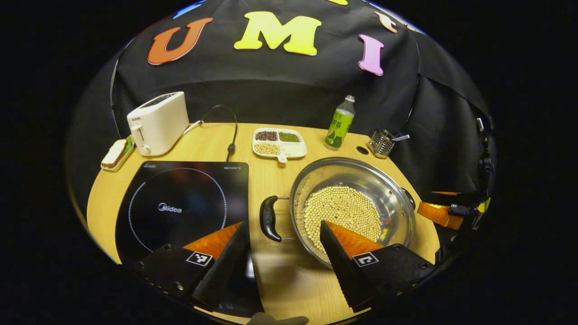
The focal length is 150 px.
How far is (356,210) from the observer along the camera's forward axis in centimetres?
26.4

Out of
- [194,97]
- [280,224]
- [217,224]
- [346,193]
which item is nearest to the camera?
[217,224]

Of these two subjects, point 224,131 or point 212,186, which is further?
point 224,131

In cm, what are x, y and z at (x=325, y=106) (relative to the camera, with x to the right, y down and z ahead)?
(17.4, -30.2, 59.0)

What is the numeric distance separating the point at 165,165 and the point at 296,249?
1.034ft

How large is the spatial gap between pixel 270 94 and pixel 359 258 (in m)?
0.600

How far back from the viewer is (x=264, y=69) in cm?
42.3

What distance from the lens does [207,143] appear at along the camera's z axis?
0.386 metres

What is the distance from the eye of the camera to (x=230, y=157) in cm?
35.8

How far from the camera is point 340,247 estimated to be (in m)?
0.090

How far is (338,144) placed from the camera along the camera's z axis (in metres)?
0.442

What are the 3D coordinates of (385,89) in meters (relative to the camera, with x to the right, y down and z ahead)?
(0.522, -0.456, 0.529)

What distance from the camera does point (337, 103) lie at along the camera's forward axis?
583 millimetres

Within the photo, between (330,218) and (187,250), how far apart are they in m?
0.236

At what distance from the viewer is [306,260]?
18.6 centimetres

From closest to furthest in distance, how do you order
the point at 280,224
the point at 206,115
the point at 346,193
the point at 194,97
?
the point at 280,224 → the point at 346,193 → the point at 194,97 → the point at 206,115

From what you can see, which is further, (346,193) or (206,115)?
(206,115)

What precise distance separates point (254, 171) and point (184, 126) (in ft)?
1.096

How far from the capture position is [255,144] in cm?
40.1

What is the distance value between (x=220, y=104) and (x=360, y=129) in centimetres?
71.2

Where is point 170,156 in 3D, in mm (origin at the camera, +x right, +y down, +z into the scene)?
(-330, -27, 309)

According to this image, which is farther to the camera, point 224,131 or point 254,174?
point 224,131

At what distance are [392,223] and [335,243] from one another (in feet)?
0.782
